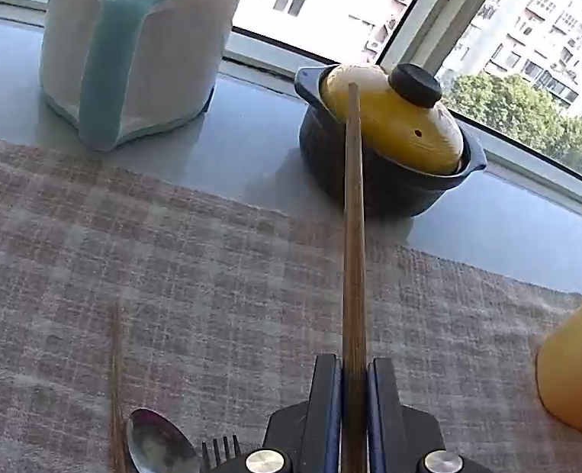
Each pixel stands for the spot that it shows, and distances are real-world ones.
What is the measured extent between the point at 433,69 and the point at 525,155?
0.23 m

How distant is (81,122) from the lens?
0.30 metres

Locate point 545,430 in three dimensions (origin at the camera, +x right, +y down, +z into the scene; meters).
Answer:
(0.209, 0.163, 0.328)

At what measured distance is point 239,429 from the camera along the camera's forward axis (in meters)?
0.26

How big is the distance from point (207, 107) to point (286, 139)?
8.5 cm

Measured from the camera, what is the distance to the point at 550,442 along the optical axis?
0.32m

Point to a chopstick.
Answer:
(353,242)

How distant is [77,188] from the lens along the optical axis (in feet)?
1.06

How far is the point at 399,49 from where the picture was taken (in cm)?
51.3

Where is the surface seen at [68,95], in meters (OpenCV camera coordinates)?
(-0.181, -0.112, 0.337)

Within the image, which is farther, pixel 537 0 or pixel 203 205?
pixel 537 0

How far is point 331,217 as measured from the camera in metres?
0.41

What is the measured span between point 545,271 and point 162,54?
0.46 meters

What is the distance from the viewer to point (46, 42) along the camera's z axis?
0.33 metres

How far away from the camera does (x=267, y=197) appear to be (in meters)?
0.40

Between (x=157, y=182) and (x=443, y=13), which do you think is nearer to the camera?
(x=157, y=182)

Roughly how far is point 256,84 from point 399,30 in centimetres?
18.2

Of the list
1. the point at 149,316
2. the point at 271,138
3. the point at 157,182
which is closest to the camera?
the point at 149,316
